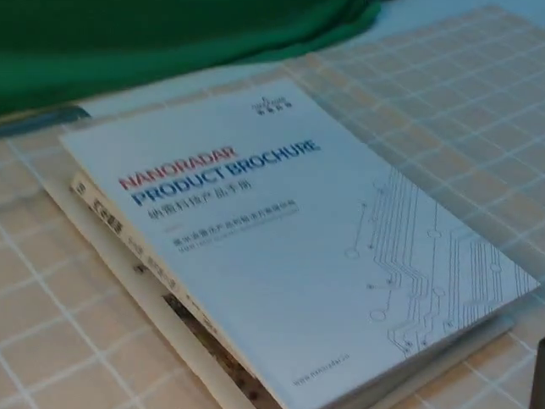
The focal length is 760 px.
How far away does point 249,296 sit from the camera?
444mm

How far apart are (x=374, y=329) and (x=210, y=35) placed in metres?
0.390

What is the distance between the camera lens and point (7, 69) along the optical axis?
61.2 cm

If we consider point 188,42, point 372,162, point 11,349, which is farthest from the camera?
point 188,42

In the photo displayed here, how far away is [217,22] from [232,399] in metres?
0.412

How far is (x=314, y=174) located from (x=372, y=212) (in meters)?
0.054

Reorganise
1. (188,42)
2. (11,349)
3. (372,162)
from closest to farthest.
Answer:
(11,349) → (372,162) → (188,42)

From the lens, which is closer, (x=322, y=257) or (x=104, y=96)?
(x=322, y=257)

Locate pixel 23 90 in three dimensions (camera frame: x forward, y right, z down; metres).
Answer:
(0.621, -0.199, -0.092)

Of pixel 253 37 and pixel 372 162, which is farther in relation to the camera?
pixel 253 37

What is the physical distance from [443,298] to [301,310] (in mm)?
91

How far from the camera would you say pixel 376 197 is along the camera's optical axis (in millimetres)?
540

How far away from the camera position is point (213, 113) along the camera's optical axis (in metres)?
0.595

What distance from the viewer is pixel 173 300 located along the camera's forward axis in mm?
483

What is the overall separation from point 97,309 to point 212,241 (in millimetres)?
85

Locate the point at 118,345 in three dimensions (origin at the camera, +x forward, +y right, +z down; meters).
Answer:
(0.465, -0.093, 0.085)

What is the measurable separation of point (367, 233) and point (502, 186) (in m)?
0.199

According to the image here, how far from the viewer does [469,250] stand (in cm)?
50.7

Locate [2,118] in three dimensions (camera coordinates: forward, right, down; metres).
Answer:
(0.627, -0.218, -0.069)

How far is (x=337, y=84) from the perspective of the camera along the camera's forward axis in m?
0.755

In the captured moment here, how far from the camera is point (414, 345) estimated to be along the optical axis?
1.412ft

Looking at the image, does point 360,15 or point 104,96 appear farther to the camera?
point 360,15

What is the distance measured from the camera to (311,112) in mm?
620
